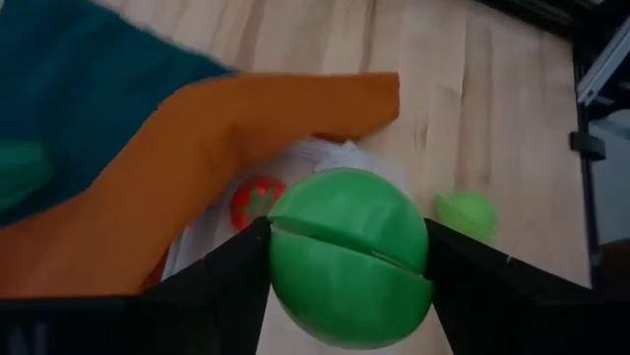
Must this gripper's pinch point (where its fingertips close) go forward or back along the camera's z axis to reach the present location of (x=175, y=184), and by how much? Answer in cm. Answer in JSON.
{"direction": "forward", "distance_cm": 10.4}

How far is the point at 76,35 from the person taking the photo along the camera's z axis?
0.29 meters

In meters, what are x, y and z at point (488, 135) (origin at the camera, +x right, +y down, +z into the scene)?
(0.220, -0.058, 0.406)

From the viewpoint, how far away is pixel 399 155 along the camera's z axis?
36.2cm

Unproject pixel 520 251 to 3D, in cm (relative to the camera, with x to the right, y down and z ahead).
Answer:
(24.0, 8.4, 37.4)

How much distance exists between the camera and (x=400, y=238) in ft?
0.27

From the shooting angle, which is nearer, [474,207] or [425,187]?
[474,207]

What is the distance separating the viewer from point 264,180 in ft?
0.86

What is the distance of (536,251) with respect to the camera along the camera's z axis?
38.1 centimetres

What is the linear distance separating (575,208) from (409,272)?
0.46 meters

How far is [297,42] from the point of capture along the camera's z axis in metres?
0.36

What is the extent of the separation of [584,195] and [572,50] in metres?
0.24

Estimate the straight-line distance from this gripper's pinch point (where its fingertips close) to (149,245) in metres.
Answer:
0.15

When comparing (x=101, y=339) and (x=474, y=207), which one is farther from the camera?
(x=474, y=207)

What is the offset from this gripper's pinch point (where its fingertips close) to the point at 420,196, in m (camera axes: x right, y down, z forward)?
(0.106, -0.001, 0.245)

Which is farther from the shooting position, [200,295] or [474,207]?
[474,207]

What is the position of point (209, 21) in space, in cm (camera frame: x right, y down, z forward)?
(-11.6, -17.1, 33.9)

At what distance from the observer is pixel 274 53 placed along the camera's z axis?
0.35 meters

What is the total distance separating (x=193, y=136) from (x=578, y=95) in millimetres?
550

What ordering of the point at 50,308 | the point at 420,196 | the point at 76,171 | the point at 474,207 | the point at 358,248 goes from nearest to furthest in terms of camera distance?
the point at 50,308 → the point at 358,248 → the point at 76,171 → the point at 474,207 → the point at 420,196

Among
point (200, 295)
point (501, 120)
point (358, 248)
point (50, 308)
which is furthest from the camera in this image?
point (501, 120)

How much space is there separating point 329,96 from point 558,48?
43.3cm

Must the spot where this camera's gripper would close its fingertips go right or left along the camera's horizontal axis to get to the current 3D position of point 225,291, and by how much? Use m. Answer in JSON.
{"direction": "left", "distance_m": 0.028}

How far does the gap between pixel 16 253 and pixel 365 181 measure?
28.4cm

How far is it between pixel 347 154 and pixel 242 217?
0.427 feet

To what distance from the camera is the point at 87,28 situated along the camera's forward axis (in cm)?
29.4

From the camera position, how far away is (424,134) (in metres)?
0.38
